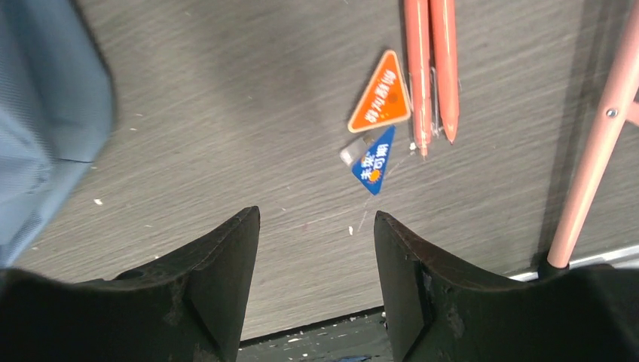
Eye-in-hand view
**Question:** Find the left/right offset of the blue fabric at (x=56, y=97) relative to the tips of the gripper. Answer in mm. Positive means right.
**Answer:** -129

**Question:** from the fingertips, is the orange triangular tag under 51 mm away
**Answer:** No.

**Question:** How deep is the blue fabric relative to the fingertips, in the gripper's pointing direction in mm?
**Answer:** 52

